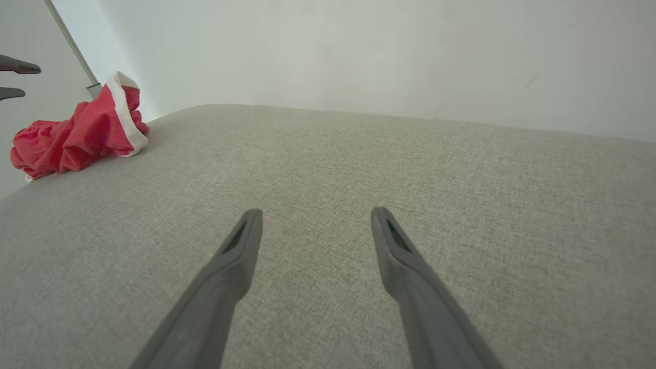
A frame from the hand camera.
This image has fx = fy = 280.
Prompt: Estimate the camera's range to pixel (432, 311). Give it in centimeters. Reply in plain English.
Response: From where the picture was taken, pixel (432, 311) is about 6.5 cm away.

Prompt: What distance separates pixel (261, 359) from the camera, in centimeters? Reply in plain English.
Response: Along the camera's viewing axis, pixel (261, 359) is 10.1 cm out.

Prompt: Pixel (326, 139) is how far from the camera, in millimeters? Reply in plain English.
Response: The estimated depth of pixel (326, 139) from the camera is 252 mm.

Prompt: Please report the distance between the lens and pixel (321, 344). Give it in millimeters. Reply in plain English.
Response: Along the camera's viewing axis, pixel (321, 344) is 102 mm out.

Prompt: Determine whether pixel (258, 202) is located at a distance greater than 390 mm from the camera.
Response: Nope

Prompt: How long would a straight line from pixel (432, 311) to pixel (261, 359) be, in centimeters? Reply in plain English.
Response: A straight line from pixel (432, 311) to pixel (261, 359) would be 7.4 cm long.

